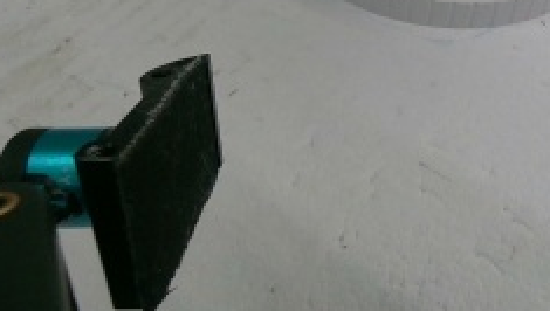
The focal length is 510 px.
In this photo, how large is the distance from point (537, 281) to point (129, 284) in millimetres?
132

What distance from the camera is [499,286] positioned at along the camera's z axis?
159mm

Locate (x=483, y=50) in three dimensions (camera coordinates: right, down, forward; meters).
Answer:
(0.096, -0.049, 0.222)

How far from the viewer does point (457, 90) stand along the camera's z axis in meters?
0.209

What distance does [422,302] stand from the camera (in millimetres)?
159

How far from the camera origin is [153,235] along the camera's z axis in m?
0.088

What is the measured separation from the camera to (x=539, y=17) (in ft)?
0.765

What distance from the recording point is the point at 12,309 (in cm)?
5.9

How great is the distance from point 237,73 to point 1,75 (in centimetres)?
10.1

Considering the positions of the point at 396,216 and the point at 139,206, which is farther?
the point at 396,216

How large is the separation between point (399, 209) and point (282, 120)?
60mm

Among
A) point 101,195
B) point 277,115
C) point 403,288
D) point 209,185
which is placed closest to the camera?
point 101,195

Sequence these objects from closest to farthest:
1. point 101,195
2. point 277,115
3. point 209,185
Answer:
point 101,195, point 209,185, point 277,115

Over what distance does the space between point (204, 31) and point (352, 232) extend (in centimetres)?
12.3

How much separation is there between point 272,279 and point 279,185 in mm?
35

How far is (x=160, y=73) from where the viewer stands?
0.345 feet

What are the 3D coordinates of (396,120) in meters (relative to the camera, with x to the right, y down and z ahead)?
(0.050, -0.014, 0.202)

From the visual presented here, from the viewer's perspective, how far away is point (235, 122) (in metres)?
0.208

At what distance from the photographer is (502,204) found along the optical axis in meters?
0.175

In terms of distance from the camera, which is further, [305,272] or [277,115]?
[277,115]

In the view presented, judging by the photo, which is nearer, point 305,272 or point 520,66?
point 305,272

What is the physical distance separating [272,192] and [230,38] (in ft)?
0.285

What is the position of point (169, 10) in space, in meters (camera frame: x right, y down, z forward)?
(-0.051, -0.071, 0.254)
